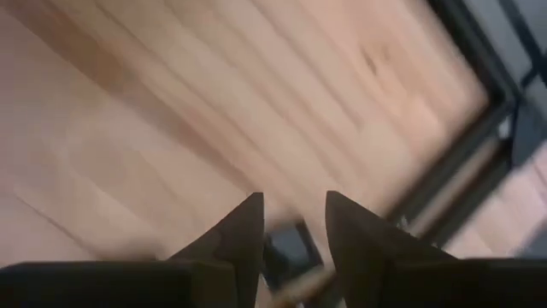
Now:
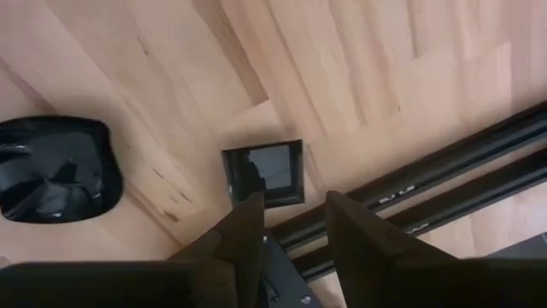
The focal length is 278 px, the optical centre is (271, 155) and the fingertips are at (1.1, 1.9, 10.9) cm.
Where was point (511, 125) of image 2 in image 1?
[454, 146]
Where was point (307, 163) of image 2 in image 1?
[314, 234]
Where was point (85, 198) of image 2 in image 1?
out of view
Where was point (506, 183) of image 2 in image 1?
[477, 188]
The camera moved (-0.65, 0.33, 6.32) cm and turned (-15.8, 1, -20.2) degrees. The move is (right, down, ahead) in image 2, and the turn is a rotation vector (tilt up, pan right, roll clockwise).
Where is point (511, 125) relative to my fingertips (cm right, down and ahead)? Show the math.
In image 1: (454, 146)
Lens distortion: small
With the camera's turn undone = (454, 146) rotated by (15.8, -1, 20.2) degrees = (455, 134)
Shift in x = 455 - 511 = -56 px
Pixels from centre = 455 - 271 = 184 px
Depth = (focal length · move right - pixels from centre · move ahead) / shift = (278 · (-0.65) - 184 · 6.32) / (-56) = (-180.7 - 1162.88) / (-56) = -1343.58 / (-56) = 24.0 cm
Right of the camera ≈ 21.0 cm
Down from the camera ≈ -2.7 cm
Offset = (right, down, depth) - fingertips = (21.0, -2.7, 24.0) - (1.1, 1.9, 10.9) = (19.9, -4.6, 13.1) cm
Between the fingers? no
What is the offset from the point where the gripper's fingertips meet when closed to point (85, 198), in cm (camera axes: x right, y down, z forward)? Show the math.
In image 1: out of view, so can't triangulate
Depth by eye ≈ 19.6 cm
Right of the camera ≈ -13.3 cm
Down from the camera ≈ 3.1 cm
Offset = (right, down, depth) - fingertips = (-13.3, 3.1, 19.6) - (1.1, 1.9, 10.9) = (-14.4, 1.2, 8.7) cm
Between the fingers? no
